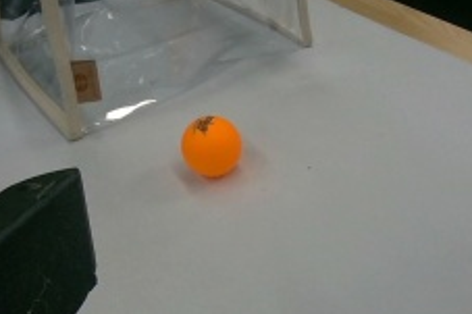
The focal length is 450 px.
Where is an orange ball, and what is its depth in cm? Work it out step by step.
Pixel: (211, 138)
Opposite edges: (211, 115), (211, 175)
Size in the image = 175 - 115 = 60 px
True size: about 3.9 cm
Distance = focal length * true size / size in the image = 450 * 3.9 / 60 = 29.2 cm
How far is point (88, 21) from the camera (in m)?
0.502
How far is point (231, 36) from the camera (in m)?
0.467
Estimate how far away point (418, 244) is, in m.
0.265
